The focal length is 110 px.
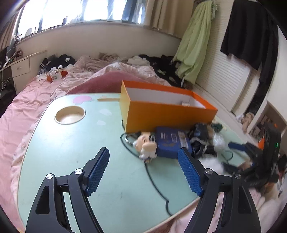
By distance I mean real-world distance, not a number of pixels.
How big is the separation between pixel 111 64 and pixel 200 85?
2.985ft

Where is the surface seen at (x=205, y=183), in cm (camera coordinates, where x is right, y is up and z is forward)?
(4.4, -4.4, 5.9)

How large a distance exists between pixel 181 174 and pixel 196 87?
1159 mm

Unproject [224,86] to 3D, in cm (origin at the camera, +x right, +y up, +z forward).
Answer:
(72.3, 30.1, 73.8)

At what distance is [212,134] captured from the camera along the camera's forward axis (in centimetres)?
21.0

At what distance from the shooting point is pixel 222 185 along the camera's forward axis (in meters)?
0.053

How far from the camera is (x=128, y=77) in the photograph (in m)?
0.411

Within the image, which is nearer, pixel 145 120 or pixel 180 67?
pixel 145 120

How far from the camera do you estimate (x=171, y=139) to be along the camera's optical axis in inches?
7.33

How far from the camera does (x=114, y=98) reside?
0.321 metres

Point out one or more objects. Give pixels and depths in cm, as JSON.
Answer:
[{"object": "small cartoon figurine", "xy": [146, 143], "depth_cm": 14.8}, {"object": "orange box", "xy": [169, 114], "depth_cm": 20.4}, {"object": "blue tin", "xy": [170, 143], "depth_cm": 17.7}, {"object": "pale green table", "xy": [71, 152], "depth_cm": 14.2}]

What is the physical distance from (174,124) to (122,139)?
4.37 inches

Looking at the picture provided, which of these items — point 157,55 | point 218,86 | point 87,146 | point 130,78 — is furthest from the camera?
point 157,55

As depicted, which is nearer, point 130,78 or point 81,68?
point 130,78

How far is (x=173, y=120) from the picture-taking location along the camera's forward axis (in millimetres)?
216

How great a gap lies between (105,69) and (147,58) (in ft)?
2.581

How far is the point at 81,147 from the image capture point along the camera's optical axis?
0.510 feet

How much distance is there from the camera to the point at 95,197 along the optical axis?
0.100 metres
